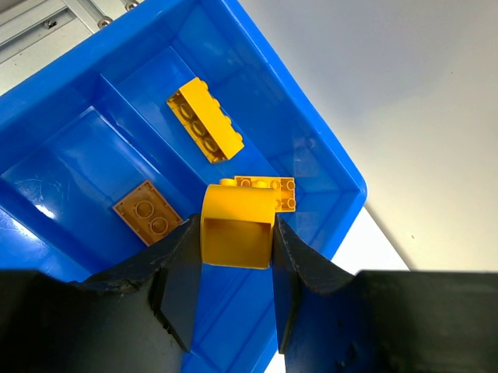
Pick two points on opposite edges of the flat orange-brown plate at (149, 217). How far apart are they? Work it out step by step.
Physical size ≈ 3.2 cm
Edge pixels: (131, 228), (165, 199)
Apparent size = sqrt((165 - 131)^2 + (228 - 199)^2) = 45 px
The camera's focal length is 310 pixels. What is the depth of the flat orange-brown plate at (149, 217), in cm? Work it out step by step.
Depth = focal length * physical size / apparent size = 310 * 3.2 / 45 = 22.0 cm
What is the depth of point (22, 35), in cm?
22.1
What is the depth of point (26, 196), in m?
0.19
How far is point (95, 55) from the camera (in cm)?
14.7
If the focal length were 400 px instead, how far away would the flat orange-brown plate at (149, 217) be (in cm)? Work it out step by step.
Depth = focal length * physical size / apparent size = 400 * 3.2 / 45 = 28.4 cm
